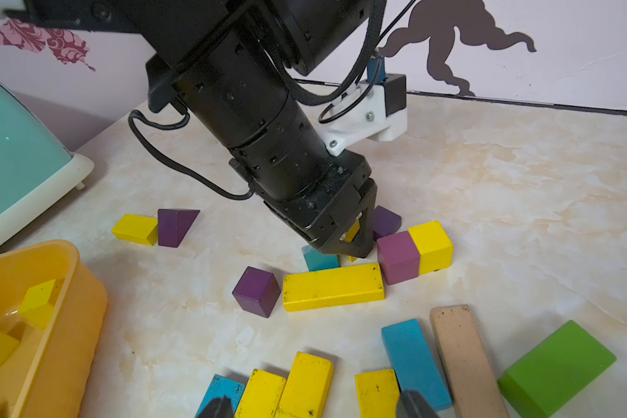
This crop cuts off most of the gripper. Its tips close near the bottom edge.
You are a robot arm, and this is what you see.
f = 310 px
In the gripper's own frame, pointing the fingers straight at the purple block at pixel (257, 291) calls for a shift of 0.053 metres left and 0.075 metres down.
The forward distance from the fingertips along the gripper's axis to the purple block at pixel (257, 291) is 0.161 metres.
